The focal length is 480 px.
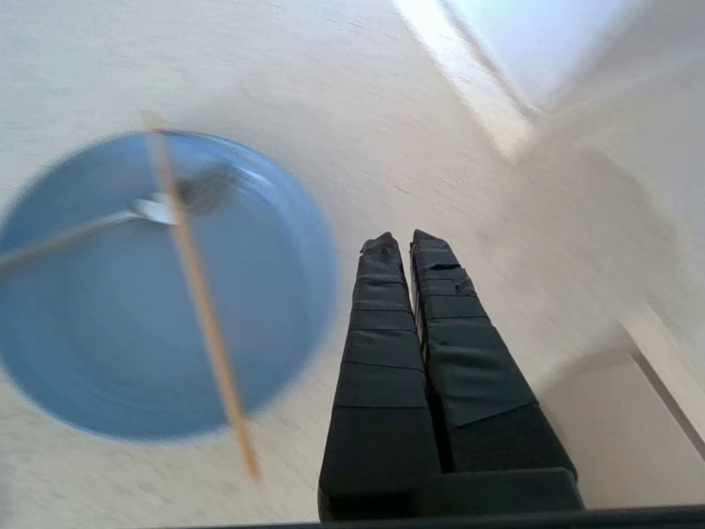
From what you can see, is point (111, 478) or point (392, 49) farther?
point (392, 49)

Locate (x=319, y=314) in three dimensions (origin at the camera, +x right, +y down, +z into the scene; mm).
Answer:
(-23, 35, 330)

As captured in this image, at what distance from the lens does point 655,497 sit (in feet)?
1.543

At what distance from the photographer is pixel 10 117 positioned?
13.84 inches

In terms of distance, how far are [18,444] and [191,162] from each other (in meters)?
0.207

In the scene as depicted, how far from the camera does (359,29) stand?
466mm

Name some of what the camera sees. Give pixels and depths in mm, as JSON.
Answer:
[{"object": "pale-blue round plate", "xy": [122, 330], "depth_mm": 307}, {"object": "spoon", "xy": [48, 246], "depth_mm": 312}, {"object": "tabletop", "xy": [371, 95], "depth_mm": 435}]

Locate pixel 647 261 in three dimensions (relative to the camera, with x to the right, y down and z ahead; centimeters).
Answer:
(27.6, -0.3, 43.3)

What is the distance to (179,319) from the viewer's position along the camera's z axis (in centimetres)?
31.7

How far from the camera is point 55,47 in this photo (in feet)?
1.249

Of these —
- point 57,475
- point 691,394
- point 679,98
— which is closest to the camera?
point 57,475

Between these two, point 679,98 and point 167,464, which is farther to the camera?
point 679,98

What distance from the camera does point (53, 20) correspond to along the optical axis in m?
0.392

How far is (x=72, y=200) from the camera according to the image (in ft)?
1.065

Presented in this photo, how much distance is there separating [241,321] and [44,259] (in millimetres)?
130

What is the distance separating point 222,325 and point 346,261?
102mm

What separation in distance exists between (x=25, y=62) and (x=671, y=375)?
1.906 ft

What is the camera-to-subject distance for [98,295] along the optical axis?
1.022 feet
